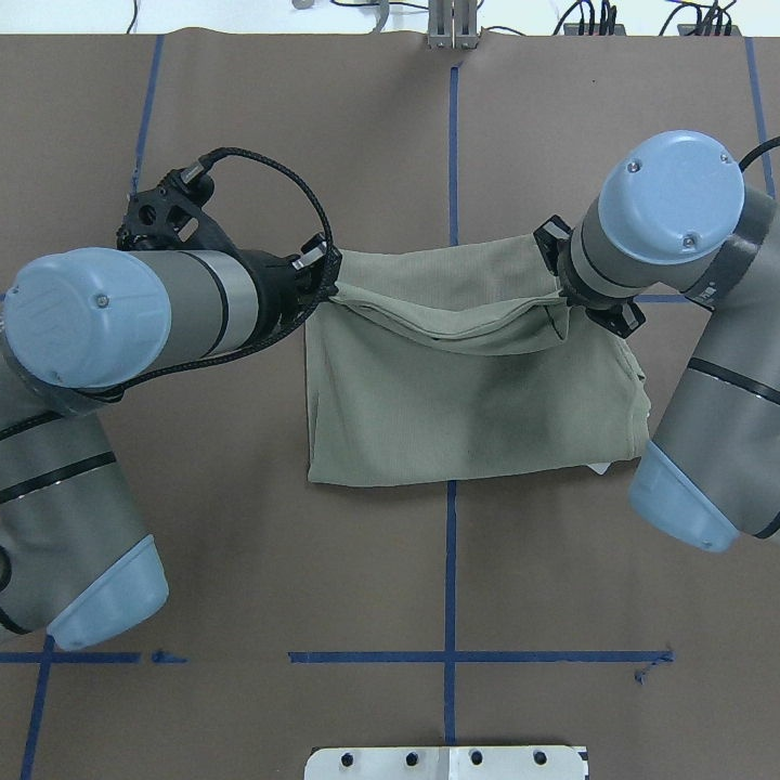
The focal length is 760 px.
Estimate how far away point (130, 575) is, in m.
0.48
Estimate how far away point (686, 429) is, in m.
0.48
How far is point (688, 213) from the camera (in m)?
0.43
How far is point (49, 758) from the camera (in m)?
0.72
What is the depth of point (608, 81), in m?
1.02
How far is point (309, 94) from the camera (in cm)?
100.3
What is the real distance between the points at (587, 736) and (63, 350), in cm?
58.6
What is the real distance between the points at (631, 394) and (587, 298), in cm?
24.2
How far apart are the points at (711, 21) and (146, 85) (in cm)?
81.1
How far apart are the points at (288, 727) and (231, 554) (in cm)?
18.1
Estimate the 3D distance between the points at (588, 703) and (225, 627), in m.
0.37
